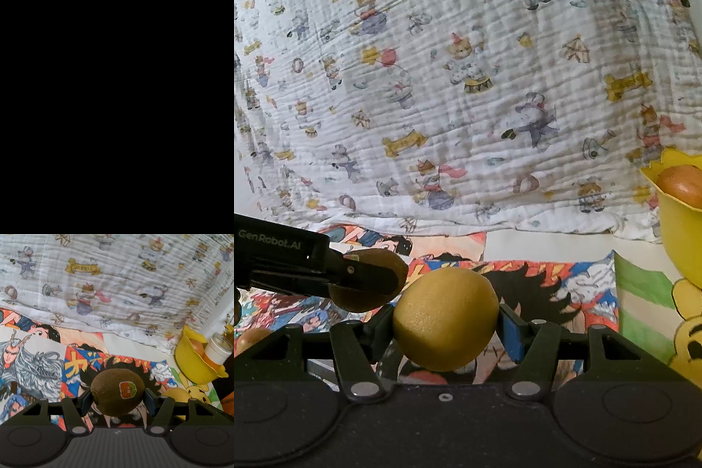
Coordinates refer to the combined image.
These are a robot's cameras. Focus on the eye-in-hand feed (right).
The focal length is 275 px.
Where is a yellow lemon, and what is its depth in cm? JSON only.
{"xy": [443, 310], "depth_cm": 11.5}
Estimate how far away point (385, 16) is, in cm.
27.3
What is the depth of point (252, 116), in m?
0.483
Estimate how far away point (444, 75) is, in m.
0.300
